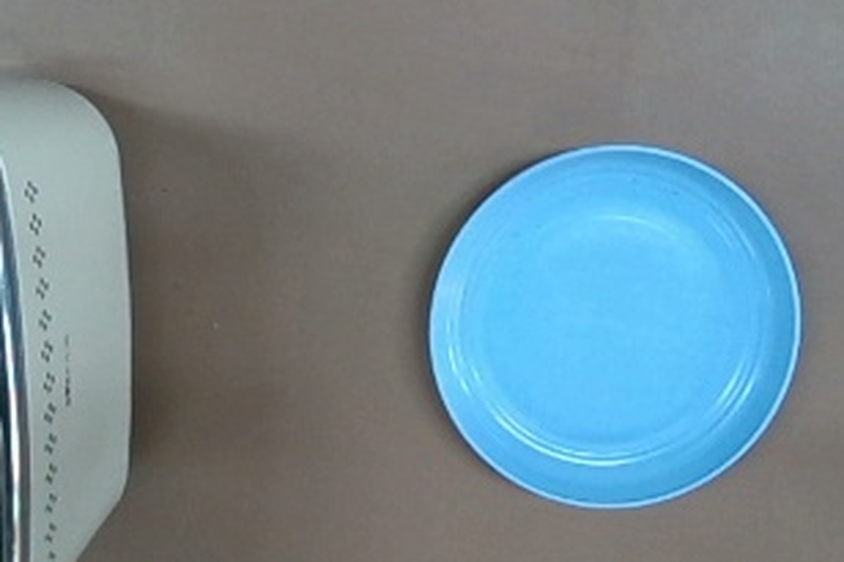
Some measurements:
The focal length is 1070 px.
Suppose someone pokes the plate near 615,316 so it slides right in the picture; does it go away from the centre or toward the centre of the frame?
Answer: away from the centre
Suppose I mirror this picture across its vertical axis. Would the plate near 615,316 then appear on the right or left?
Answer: left
